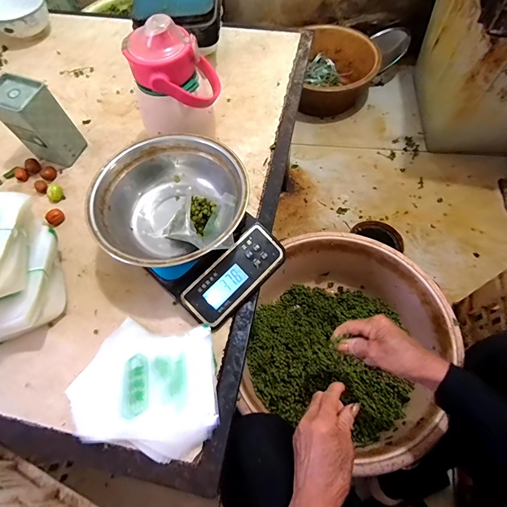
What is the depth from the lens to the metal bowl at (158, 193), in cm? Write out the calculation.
Opposite edges: (85, 202), (248, 202)
Actual span across the line of sight ≈ 20.8 cm
Apparent span = 248 - 85 = 163 px
Focal length ≈ 330 px
Distance from the camera = focal length · actual span / apparent span = 330 · 20.8 / 163 = 42.1 cm
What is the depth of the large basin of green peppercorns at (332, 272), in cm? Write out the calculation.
Opposite edges: (352, 232), (354, 476)
Actual span across the line of sight ≈ 44.1 cm
Apparent span = √((354 - 352)² + (476 - 232)²) = 244 px
Distance from the camera = focal length · actual span / apparent span = 330 · 44.1 / 244 = 59.6 cm
